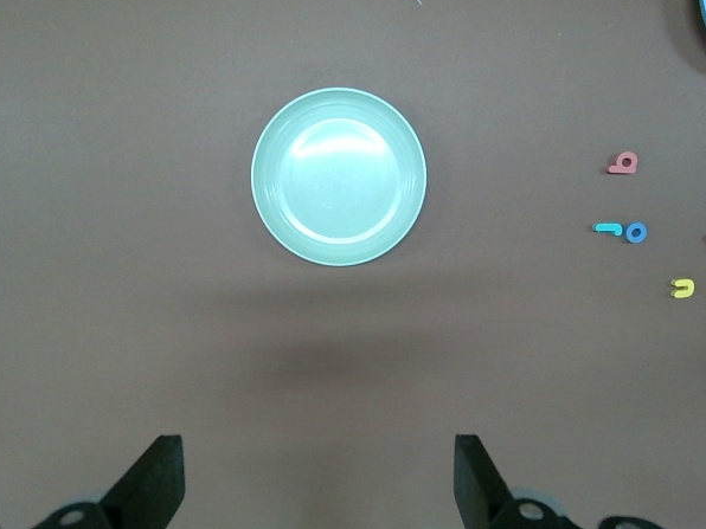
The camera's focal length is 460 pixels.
Prompt: How far into the scene is the spot at pixel (x=320, y=273), counting from the camera?
Response: 0.560 metres.

Prompt: Along the viewing direction, how far away is the spot at pixel (x=543, y=161)?
Response: 0.543 metres.

Prompt: Estimate depth: the spot at pixel (x=151, y=420).
Response: 0.589 metres.

Prompt: What distance separates the spot at pixel (x=257, y=340) from the camera?
Response: 0.573 metres.

Prompt: Please compute the straight-line distance between the spot at pixel (x=434, y=344) and the spot at pixel (x=151, y=420).
Response: 0.379 metres.

Prompt: What's the distance from my viewpoint to the spot at pixel (x=434, y=344)?
Response: 0.578 metres.

